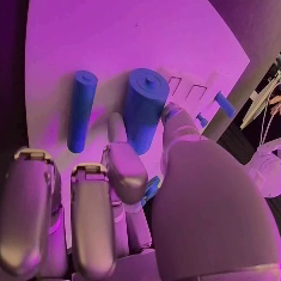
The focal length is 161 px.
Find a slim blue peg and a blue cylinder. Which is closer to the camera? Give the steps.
Slim blue peg: pixel (83, 109), depth: about 9.1 cm
Blue cylinder: pixel (147, 104), depth: about 11.6 cm
Compare the depths: 9.1 < 11.6
Closer: slim blue peg
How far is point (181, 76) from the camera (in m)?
0.144
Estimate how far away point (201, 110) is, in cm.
26.2
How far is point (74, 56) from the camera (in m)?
0.079
